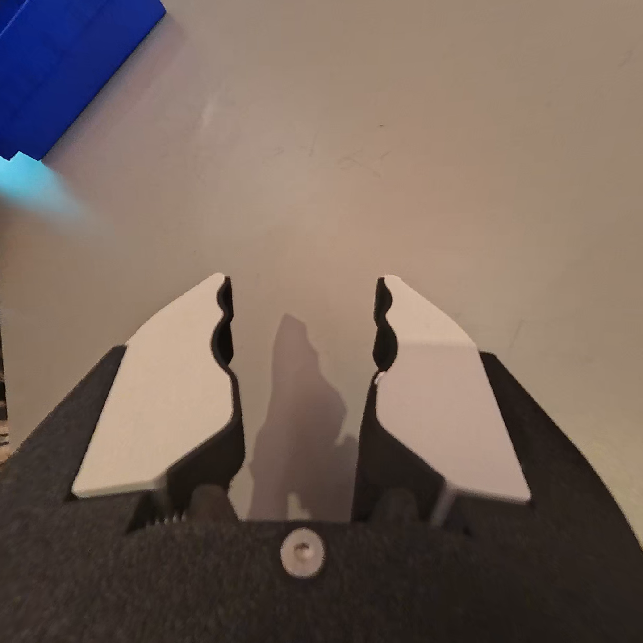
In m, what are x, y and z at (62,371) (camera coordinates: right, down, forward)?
(-0.212, 0.040, 0.287)

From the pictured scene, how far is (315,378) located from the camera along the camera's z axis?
0.618ft

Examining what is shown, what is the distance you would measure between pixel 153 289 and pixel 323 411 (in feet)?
0.564

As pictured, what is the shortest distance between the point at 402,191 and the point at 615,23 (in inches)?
4.97

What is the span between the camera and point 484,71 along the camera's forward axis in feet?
0.660

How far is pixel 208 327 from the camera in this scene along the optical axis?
0.096 metres

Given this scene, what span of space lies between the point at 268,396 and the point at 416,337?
120 millimetres

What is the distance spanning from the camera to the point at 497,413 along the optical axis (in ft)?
0.255

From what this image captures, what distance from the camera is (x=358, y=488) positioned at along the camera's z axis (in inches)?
6.39

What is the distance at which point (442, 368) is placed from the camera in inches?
3.47

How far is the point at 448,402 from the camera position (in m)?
0.079

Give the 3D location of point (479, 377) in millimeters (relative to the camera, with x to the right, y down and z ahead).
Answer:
(36, 13, 86)

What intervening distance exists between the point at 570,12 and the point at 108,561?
0.950ft

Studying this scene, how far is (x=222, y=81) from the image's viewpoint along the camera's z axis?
32.3cm

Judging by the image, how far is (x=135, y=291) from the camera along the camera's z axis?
0.280 meters

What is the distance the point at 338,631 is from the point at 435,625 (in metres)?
0.012

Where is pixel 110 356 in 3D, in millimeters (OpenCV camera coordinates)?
(-51, 8, 85)

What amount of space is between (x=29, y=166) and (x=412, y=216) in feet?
1.854
